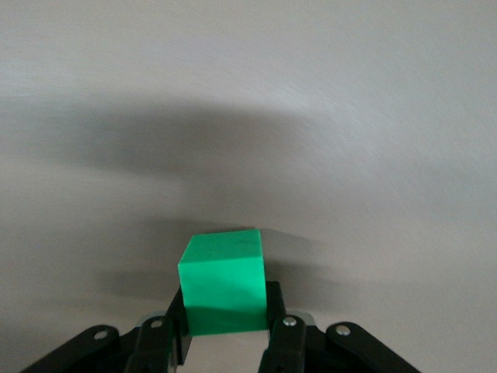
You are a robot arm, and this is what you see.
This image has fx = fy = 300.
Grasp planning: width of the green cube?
3.6 centimeters
